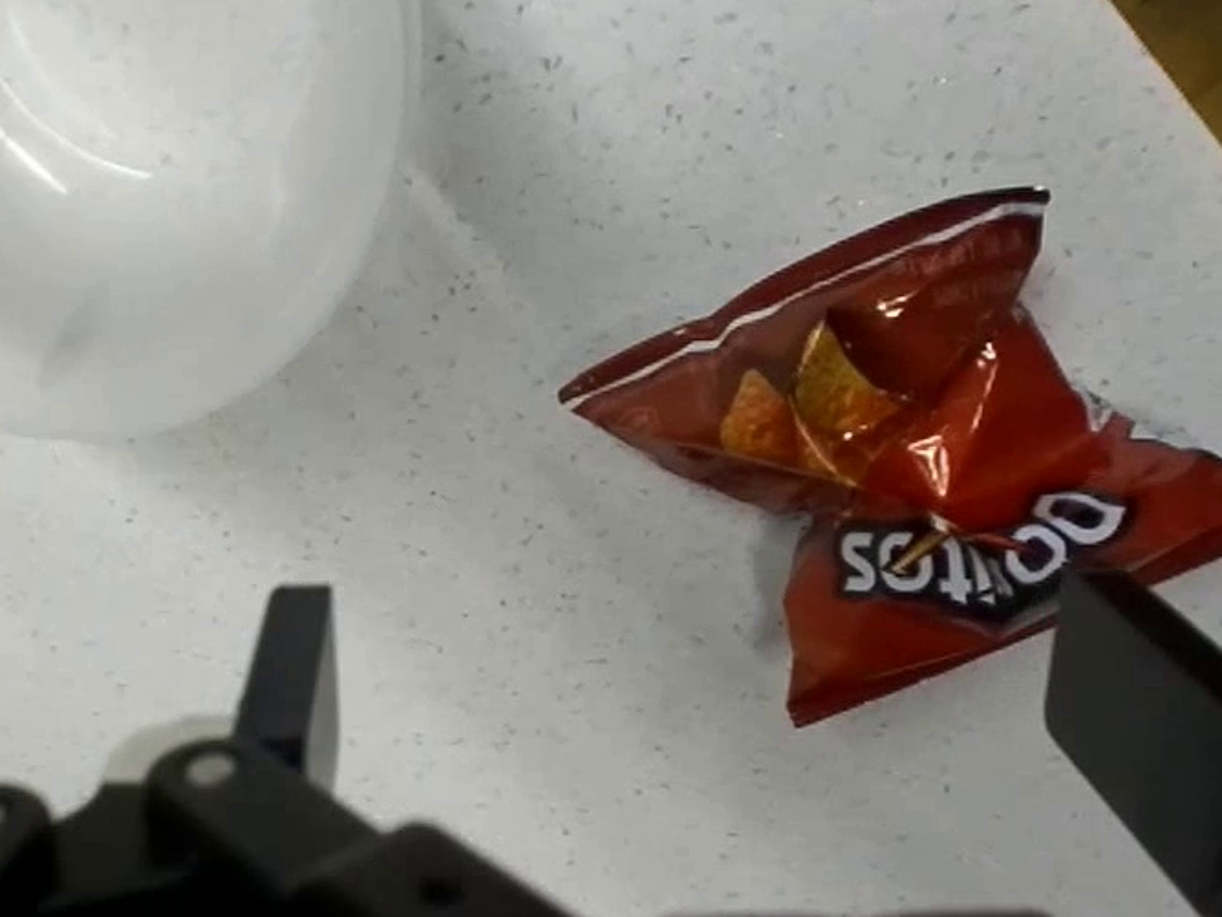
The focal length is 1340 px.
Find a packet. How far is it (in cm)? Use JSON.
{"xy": [866, 401], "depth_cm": 33.6}
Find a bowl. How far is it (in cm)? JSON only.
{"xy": [13, 63], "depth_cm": 39.4}
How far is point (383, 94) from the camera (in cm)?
33.9
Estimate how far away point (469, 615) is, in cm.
45.9
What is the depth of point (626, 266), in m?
0.389
